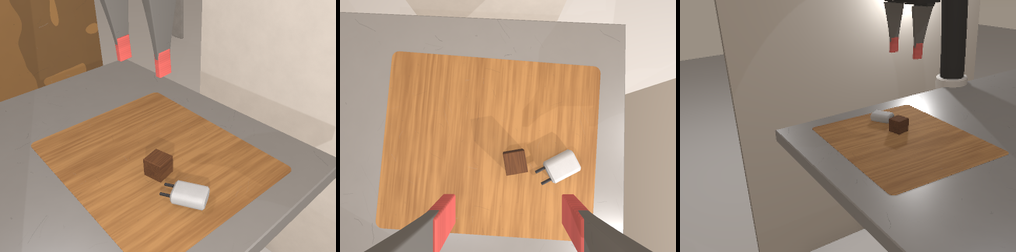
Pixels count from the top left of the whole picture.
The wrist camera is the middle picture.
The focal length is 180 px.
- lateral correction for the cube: Right: 0.9 cm
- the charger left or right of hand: Right
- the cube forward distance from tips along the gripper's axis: 13.8 cm
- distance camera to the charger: 26.0 cm
